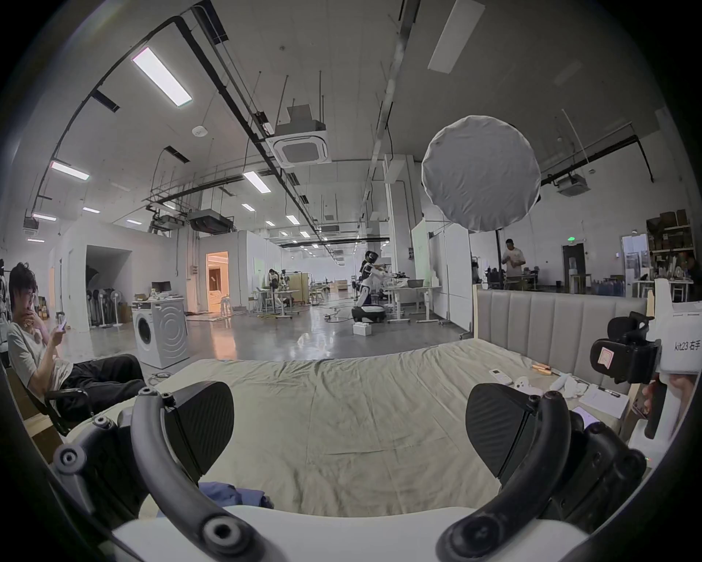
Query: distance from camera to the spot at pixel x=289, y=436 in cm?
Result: 51
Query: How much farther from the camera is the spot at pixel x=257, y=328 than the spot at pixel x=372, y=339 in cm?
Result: 132
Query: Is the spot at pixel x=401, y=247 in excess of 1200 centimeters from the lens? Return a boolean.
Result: false
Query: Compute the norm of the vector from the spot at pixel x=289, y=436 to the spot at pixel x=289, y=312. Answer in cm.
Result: 576
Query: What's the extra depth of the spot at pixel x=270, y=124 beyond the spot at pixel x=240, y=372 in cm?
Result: 316
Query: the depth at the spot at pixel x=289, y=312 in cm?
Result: 601
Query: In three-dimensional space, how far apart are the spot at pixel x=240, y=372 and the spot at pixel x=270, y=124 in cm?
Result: 579
